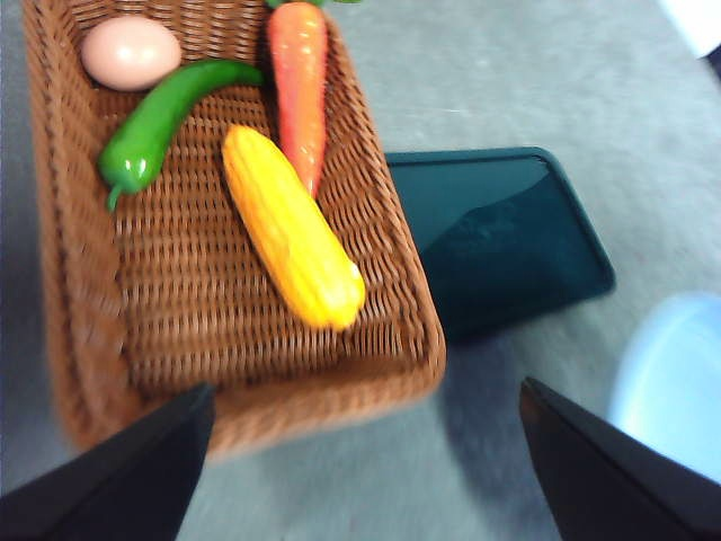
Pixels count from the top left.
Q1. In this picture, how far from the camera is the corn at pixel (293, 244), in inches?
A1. 11.6 in.

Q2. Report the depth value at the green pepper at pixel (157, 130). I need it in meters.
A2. 0.301 m.

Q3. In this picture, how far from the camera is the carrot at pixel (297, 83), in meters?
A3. 0.340 m.

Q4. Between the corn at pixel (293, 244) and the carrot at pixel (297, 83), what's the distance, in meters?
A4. 0.118 m.

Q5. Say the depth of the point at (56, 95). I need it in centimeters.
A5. 25.6 cm.

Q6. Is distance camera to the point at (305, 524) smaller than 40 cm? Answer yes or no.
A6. Yes.

